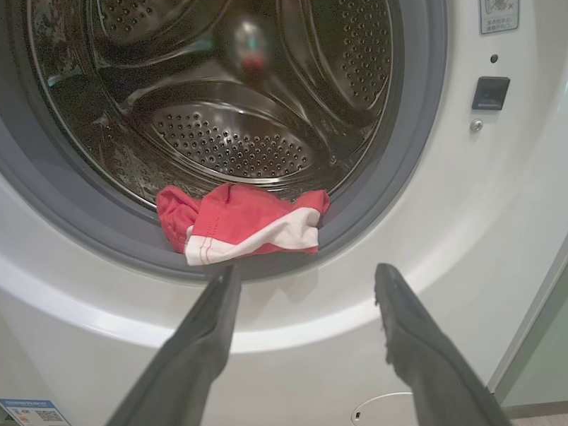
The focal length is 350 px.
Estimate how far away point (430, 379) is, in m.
0.070
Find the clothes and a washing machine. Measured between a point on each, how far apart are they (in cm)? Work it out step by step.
Clothes: pixel (241, 222), depth ≈ 28.6 cm
Washing machine: pixel (503, 200), depth ≈ 27.3 cm
Difference in the image plane ≈ 20.9 cm
Depth difference = 28.6 − 27.3 = 1.3 cm
Distance = √(difference in the image plane² + depth difference²) = √(20.9² + 1.3²) = 20.9 cm
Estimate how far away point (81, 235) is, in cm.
28.4
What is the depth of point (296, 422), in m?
0.456
